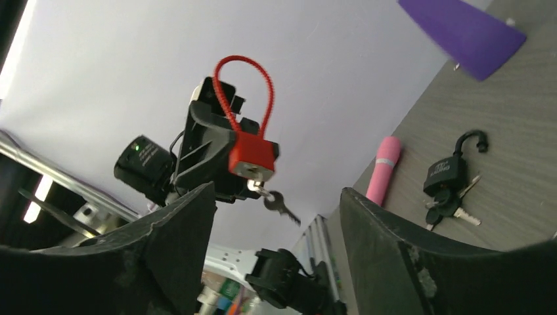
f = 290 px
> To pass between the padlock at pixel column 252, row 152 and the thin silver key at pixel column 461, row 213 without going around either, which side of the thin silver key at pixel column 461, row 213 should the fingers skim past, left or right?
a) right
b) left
b
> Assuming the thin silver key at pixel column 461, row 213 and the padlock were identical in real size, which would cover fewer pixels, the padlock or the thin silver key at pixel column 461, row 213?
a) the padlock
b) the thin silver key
b
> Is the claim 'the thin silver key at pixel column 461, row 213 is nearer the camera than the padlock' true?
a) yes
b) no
b
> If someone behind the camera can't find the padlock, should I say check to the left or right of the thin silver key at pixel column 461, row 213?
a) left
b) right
a
